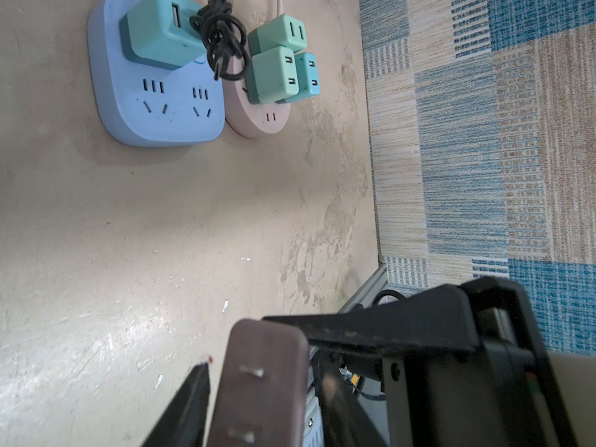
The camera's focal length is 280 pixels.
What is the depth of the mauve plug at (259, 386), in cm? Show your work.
Real size ~ 2.7 cm
Opposite edges: (220, 382), (306, 391)
Size in pixels = sqrt((306 - 220)**2 + (391 - 382)**2) = 86 px
Depth = focal length * real size / size in pixels = 280 * 2.7 / 86 = 8.8 cm
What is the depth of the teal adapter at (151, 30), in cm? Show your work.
Real size ~ 3.9 cm
Opposite edges: (128, 34), (191, 25)
Size in pixels = sqrt((191 - 128)**2 + (34 - 25)**2) = 64 px
Depth = focal length * real size / size in pixels = 280 * 3.9 / 64 = 17.1 cm
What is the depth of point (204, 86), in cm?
23.5
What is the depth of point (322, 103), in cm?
49.0
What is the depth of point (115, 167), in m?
0.20
